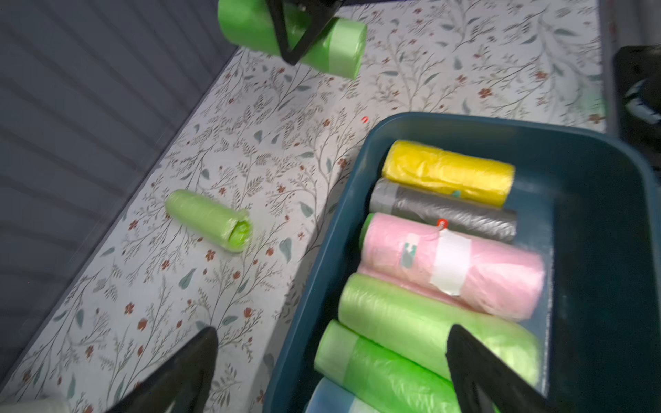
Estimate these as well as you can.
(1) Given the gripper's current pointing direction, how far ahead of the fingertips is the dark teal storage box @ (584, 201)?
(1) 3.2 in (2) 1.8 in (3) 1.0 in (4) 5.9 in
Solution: (4)
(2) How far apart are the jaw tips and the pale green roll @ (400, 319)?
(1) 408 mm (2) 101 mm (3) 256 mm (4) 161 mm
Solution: (2)
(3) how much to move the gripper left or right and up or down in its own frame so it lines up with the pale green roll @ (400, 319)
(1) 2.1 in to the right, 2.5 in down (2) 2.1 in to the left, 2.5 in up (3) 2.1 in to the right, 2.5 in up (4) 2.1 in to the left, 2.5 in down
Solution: (1)
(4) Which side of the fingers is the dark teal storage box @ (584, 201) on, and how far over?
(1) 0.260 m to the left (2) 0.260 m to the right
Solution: (2)
